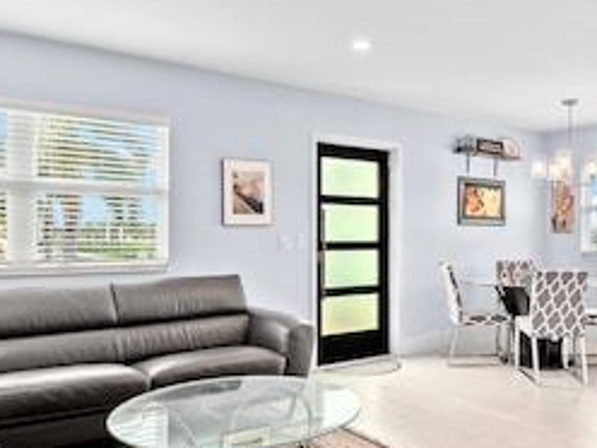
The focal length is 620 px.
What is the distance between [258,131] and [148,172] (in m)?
0.98

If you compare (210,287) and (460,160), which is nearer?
(210,287)

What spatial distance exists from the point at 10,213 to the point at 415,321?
12.3ft

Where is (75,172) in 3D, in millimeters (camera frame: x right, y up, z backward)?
(-1429, 343, -4425)

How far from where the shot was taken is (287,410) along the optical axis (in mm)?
2900

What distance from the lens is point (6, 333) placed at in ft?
12.7

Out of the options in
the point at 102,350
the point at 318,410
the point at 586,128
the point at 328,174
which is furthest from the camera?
the point at 586,128

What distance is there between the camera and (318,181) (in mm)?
5689

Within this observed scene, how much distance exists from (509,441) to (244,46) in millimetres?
3030

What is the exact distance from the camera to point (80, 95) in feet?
14.6

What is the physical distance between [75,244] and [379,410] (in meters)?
2.32

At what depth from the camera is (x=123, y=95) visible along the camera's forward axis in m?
4.60

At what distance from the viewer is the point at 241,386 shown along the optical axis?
3.29 meters

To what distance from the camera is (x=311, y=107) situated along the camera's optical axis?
548cm

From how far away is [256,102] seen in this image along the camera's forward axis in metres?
5.18

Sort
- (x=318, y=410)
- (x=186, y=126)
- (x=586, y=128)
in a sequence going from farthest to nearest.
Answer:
1. (x=586, y=128)
2. (x=186, y=126)
3. (x=318, y=410)

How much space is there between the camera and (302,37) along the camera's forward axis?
13.3 feet

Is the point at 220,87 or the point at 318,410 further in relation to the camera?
the point at 220,87

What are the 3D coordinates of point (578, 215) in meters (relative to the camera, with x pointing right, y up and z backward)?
(3.29, 0.10, -6.79)

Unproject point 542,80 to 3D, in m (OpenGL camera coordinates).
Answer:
(2.04, 1.18, -4.87)

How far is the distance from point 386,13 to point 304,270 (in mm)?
2510

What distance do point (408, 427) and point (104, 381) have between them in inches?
69.0

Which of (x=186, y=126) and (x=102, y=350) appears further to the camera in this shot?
(x=186, y=126)
